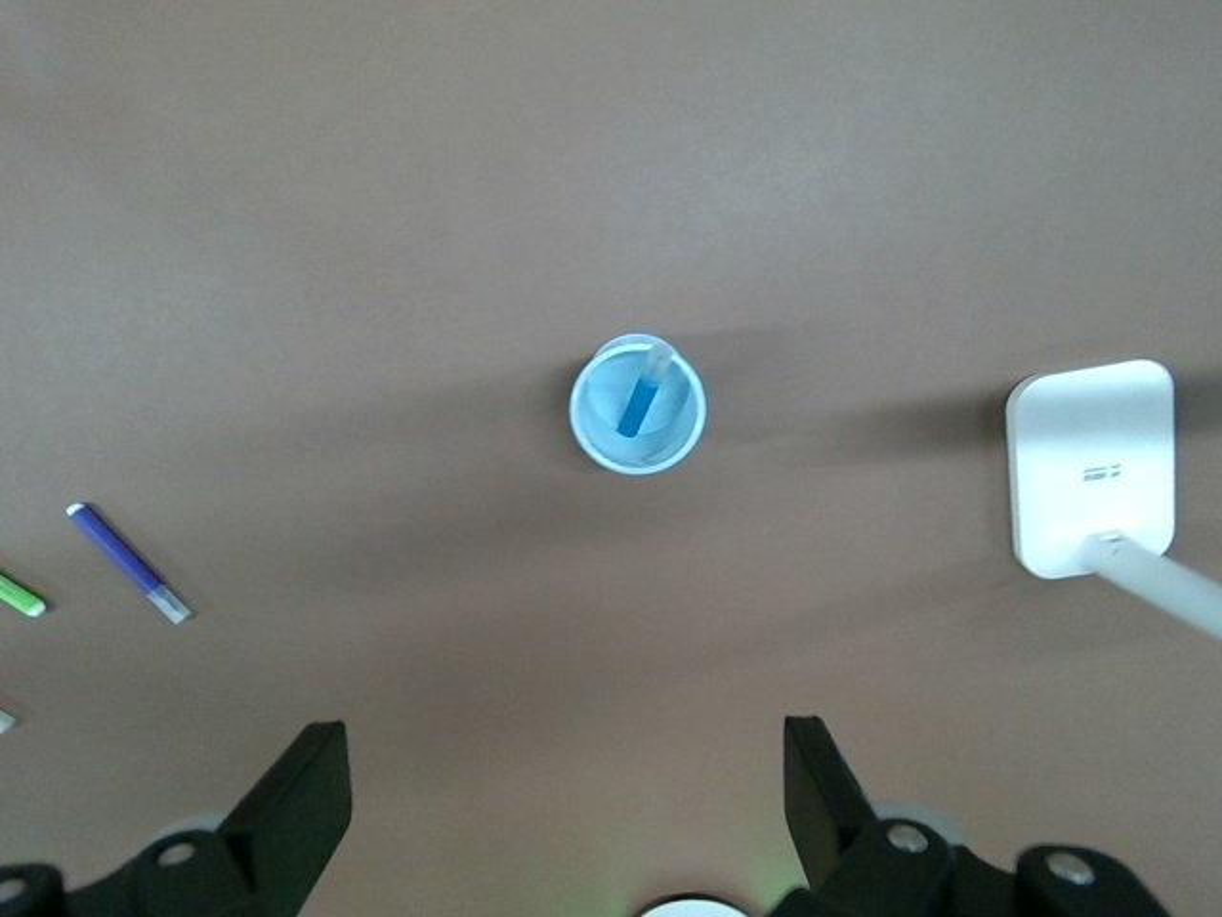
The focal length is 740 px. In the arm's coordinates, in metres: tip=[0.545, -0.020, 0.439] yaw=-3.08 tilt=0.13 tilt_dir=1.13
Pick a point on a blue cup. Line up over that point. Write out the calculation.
Blue cup: at (673, 438)
Spot straight below the gripper: (631, 413)
Gap right in the image ~ 0.031 m
Gap up in the image ~ -0.013 m
Image right, in the arm's axes = (cos(yaw), sin(yaw)) = (cos(-3.08), sin(-3.08)) = (-0.998, -0.062)
Image up, in the arm's axes = (-sin(yaw), cos(yaw)) = (0.062, -0.998)
Move = gap right * image right + gap up * image up = 0.031 * (-0.998, -0.062) + (-0.013) * (0.062, -0.998) = (-0.032, 0.011) m
Target = tip + move = (0.545, -0.020) + (-0.032, 0.011) = (0.513, -0.009) m
Length of the move = sqrt((-0.032)**2 + 0.011**2) = 0.034 m
Already lined up (within 0.02 m)? 0.034 >= 0.02, so no
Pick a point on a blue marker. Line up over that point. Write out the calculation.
Blue marker: at (638, 396)
Spot straight below the gripper: (631, 413)
Gap right in the image ~ 0.006 m
Gap up in the image ~ 0.014 m
Image right, in the arm's axes = (cos(yaw), sin(yaw)) = (cos(-3.08), sin(-3.08)) = (-0.998, -0.062)
Image up, in the arm's axes = (-sin(yaw), cos(yaw)) = (0.062, -0.998)
Move = gap right * image right + gap up * image up = 0.006 * (-0.998, -0.062) + 0.014 * (0.062, -0.998) = (-0.005, -0.014) m
Target = tip + move = (0.545, -0.020) + (-0.005, -0.014) = (0.540, -0.034) m
Length of the move = sqrt((-0.005)**2 + (-0.014)**2) = 0.015 m
Already lined up (within 0.02 m)? 0.015 < 0.02, so yes
